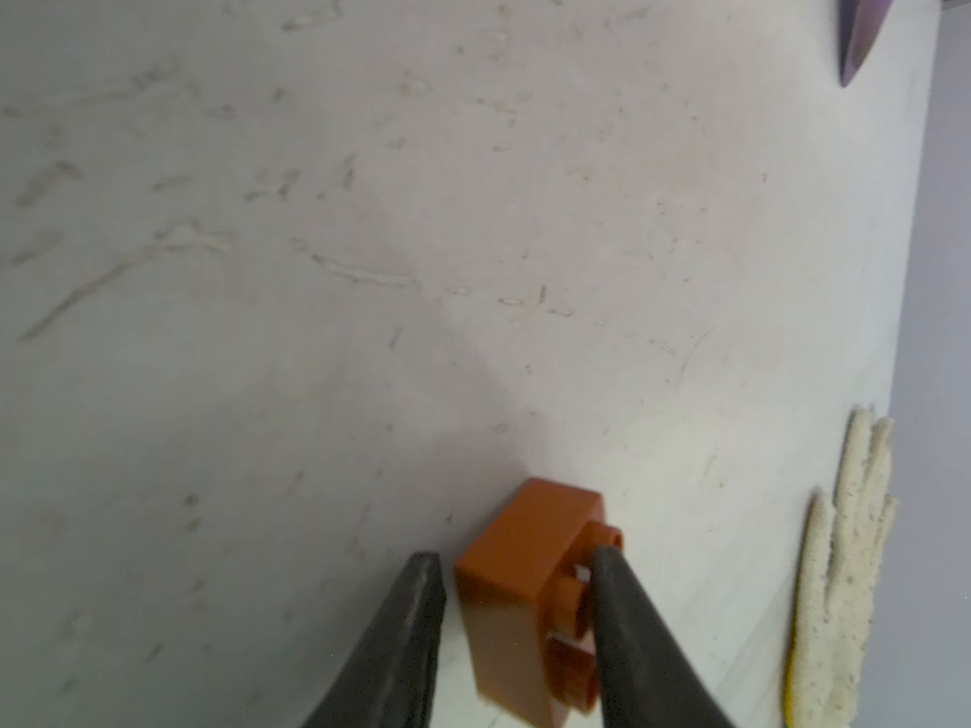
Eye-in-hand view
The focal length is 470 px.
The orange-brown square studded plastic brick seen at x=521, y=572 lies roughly 0.006 m from the fingertips.
